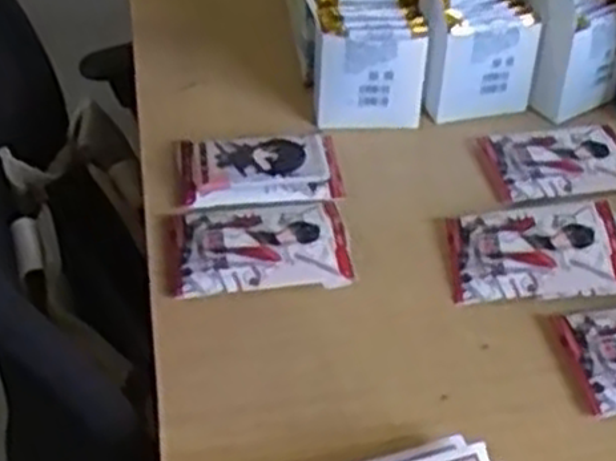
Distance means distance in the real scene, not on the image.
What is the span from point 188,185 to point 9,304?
0.222m

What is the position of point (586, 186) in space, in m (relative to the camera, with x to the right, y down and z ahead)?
(0.192, -0.030, 0.663)

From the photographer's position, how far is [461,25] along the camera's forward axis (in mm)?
697

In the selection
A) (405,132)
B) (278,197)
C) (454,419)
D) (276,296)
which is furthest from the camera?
(405,132)

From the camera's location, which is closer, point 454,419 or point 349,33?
point 454,419

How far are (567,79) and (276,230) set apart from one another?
10.22 inches

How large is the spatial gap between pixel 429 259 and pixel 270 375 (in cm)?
13.4

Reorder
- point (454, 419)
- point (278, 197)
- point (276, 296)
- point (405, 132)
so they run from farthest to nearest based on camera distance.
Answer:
point (405, 132), point (278, 197), point (276, 296), point (454, 419)

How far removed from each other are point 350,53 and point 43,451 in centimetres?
33.7

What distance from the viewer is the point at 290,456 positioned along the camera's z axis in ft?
1.622

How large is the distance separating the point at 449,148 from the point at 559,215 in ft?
0.443

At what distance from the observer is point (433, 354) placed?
21.37 inches

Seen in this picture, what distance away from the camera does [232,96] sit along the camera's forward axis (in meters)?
0.763

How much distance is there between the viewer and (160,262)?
0.602 m

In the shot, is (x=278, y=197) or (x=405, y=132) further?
(x=405, y=132)

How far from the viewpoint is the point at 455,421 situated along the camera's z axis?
51.1 cm

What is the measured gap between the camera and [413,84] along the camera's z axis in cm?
70.3

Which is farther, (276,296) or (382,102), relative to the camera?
(382,102)

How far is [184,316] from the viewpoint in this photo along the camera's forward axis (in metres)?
0.569

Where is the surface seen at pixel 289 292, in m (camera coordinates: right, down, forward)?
(-0.011, 0.037, 0.582)

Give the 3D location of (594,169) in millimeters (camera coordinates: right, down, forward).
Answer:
(201, -43, 676)

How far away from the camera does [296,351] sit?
0.550 meters

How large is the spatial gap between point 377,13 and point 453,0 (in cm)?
6.1
